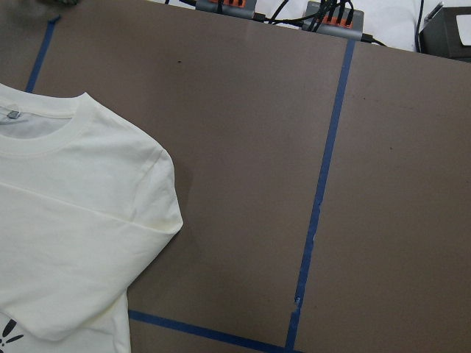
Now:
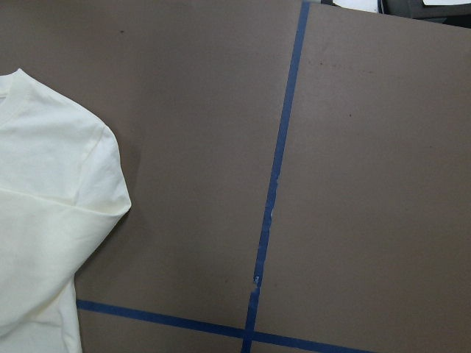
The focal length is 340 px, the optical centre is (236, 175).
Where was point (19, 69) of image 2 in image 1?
[85, 93]
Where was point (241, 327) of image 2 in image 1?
[281, 345]
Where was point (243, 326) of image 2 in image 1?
[283, 345]
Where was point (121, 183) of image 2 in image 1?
[174, 203]
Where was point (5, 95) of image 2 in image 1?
[71, 116]
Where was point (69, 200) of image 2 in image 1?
[127, 216]
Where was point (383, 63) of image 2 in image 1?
[424, 100]
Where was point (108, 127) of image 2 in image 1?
[166, 151]
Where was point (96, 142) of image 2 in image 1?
[153, 163]
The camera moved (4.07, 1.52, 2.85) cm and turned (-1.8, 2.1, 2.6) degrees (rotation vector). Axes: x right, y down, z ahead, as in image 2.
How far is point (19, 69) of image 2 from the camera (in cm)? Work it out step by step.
In image 1: (85, 93)
Lens distortion: small
Corrected for the turn = (85, 93) rotated by (1.8, -2.1, -2.6) degrees = (65, 87)
Shift in x = 65 - 19 = 46 px
Pixels from centre = 65 - 236 = -171 px
Depth = (focal length * move right - pixels from centre * move ahead) / shift = (340 * 4.07 - (-171) * 2.85) / 46 = (1383.8 - (-487.35)) / 46 = 1871.15 / 46 = 40.7 cm
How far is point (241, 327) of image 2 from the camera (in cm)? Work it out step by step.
In image 1: (281, 345)
Lens distortion: small
Corrected for the turn = (281, 345) rotated by (1.8, -2.1, -2.6) degrees = (275, 329)
Shift in x = 275 - 241 = 34 px
Pixels from centre = 275 - 236 = 39 px
Depth = (focal length * move right - pixels from centre * move ahead) / shift = (340 * 4.07 - 39 * 2.85) / 34 = (1383.8 - 111.15) / 34 = 1272.65 / 34 = 37.4 cm
